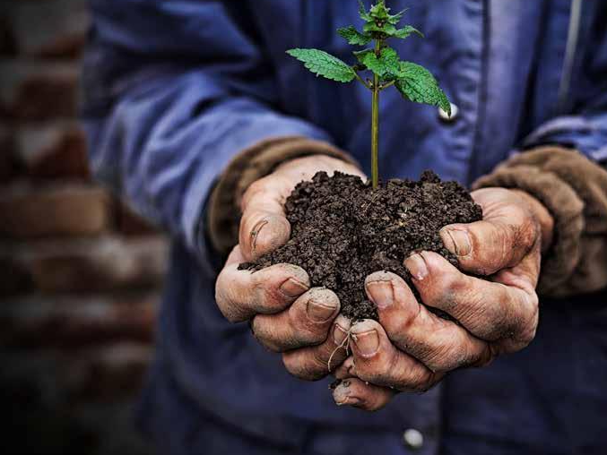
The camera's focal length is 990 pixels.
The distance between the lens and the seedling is 54.5 centimetres.
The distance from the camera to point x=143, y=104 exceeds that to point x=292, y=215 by 17.1 centimetres.
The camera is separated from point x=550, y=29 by 71.6 centimetres.
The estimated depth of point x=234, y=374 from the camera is 73.3 centimetres.
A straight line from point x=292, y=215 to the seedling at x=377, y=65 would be 10.1 centimetres long.
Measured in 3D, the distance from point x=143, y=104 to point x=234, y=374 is 21.3 centimetres.
